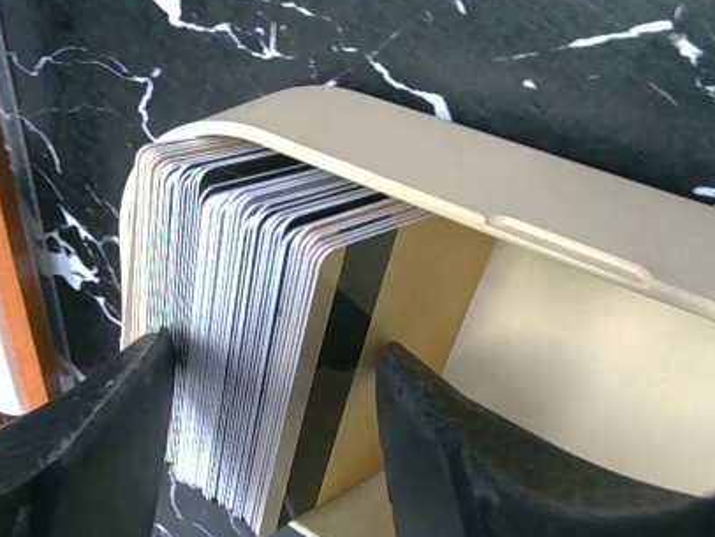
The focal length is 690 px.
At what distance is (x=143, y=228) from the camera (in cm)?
13.4

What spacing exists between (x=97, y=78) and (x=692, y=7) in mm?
158

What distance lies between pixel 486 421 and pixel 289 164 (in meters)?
0.063

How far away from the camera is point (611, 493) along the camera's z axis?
0.073 m

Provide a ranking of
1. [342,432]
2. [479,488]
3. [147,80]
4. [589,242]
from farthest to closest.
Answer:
[147,80], [342,432], [589,242], [479,488]

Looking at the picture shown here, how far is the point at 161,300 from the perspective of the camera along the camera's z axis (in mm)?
139

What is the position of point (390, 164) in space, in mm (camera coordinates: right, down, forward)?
(5, -18, 122)

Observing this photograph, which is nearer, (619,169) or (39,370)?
(619,169)

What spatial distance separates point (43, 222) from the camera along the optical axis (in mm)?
251

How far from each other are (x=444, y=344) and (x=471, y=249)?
0.089 feet

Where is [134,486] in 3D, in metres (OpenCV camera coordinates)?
(-0.035, 0.035, 0.107)

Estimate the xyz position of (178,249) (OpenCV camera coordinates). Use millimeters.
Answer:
(-35, -4, 131)

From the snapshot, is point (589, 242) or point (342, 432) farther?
point (342, 432)

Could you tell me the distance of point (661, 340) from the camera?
146mm

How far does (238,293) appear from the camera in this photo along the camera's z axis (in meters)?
0.127

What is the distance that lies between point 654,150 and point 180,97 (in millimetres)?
121

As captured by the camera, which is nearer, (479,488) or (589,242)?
(479,488)

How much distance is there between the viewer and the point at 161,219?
0.427 feet

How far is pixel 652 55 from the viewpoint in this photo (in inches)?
5.15

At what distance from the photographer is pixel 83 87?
20.8cm

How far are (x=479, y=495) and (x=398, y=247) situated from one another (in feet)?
0.209

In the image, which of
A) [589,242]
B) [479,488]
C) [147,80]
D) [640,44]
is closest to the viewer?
[479,488]

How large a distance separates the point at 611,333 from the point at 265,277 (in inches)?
3.00
